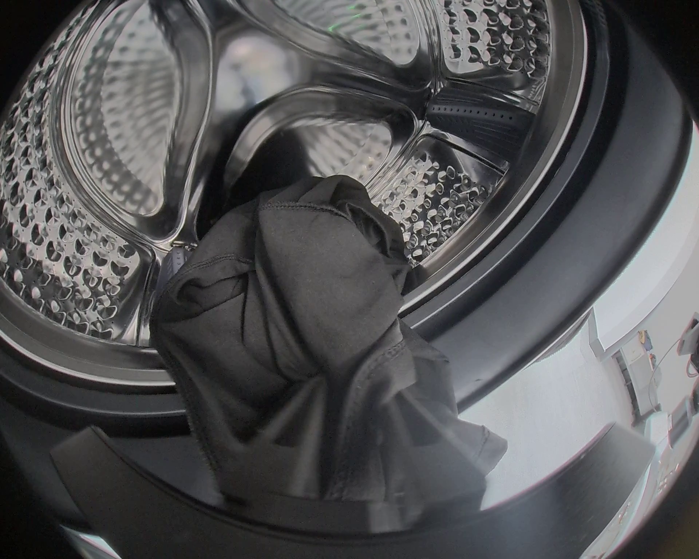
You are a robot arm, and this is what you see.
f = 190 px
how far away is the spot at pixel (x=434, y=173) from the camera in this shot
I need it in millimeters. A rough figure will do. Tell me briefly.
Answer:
248 mm.
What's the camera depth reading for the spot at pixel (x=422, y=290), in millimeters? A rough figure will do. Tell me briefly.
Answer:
Maybe 128 mm.
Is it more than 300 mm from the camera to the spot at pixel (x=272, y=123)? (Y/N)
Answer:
N
